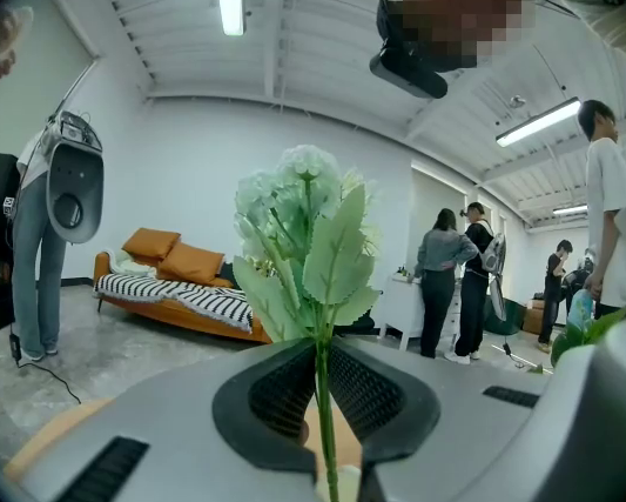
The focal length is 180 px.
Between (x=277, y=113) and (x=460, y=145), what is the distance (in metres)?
2.71

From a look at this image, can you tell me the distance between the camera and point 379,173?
2157mm

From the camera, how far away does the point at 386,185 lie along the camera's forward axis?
2.17m

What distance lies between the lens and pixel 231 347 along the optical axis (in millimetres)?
1274

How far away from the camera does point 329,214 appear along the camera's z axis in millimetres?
108

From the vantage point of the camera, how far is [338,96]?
5.937ft

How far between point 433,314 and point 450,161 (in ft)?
8.05

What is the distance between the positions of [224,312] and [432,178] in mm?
3240

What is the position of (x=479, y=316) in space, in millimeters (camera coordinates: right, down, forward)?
(1670, 673, 1316)

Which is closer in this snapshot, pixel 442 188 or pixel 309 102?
pixel 309 102

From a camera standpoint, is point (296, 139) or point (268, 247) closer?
point (268, 247)

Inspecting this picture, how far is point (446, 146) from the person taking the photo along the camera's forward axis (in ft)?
6.87

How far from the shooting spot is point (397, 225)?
2.15 metres

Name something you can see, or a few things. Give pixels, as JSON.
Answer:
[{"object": "thin green stem", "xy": [325, 417]}]

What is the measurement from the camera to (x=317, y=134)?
80.40 inches

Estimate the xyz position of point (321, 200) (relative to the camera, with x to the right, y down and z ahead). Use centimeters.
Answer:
(0.5, -3.2, 10.8)

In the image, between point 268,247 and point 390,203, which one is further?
point 390,203
